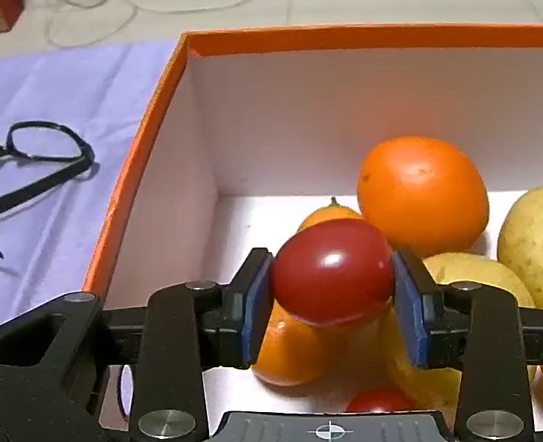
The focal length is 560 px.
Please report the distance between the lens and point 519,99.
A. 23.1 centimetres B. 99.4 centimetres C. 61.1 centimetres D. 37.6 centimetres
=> A. 23.1 centimetres
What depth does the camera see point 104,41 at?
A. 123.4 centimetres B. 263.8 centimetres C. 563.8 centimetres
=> A. 123.4 centimetres
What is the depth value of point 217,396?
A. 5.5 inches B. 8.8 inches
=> B. 8.8 inches
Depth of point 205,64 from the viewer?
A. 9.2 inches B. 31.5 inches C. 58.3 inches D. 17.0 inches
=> A. 9.2 inches
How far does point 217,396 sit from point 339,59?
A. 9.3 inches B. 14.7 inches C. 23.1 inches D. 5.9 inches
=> D. 5.9 inches
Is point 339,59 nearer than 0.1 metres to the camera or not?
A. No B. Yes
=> A. No
